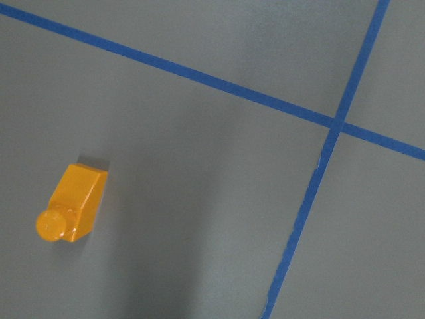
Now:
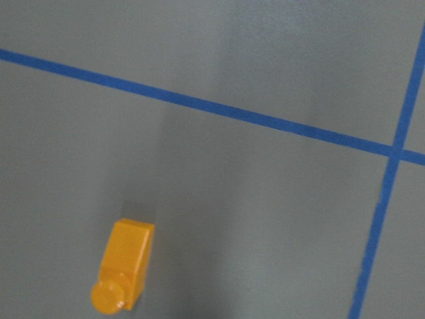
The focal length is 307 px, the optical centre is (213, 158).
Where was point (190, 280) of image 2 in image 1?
[136, 225]
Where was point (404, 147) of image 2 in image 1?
[345, 120]
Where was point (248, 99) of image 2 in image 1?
[205, 62]
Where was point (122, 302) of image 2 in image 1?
[64, 232]
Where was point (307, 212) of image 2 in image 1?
[249, 172]
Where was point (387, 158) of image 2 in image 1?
[328, 129]
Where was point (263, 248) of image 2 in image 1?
[206, 202]
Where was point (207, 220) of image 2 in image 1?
[157, 172]
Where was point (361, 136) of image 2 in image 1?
[306, 106]
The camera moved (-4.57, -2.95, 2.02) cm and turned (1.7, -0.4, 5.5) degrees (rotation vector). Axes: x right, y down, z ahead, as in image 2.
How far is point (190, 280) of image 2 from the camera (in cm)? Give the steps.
Match in image 1: (136, 225)
Lens distortion: small
Corrected for the turn = (136, 225) rotated by (-1.7, 0.4, -5.5) degrees = (145, 242)
Shift in x = 145 - 190 = -45 px
Pixels from centre = 145 - 213 = -68 px
Depth = (focal length × move right - pixels from centre × move ahead) / shift = (307 × (-4.57) - (-68) × 2.02) / (-45) = (-1402.99 - (-137.36)) / (-45) = -1265.63 / (-45) = 28.1 cm
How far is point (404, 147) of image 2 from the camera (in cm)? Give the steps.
Match in image 1: (345, 120)
Lens distortion: small
Corrected for the turn = (345, 120) rotated by (-1.7, 0.4, -5.5) degrees = (343, 117)
Shift in x = 343 - 404 = -61 px
Pixels from centre = 343 - 213 = 130 px
Depth = (focal length × move right - pixels from centre × move ahead) / shift = (307 × (-4.57) - 130 × 2.02) / (-61) = (-1402.99 - 262.6) / (-61) = -1665.59 / (-61) = 27.3 cm
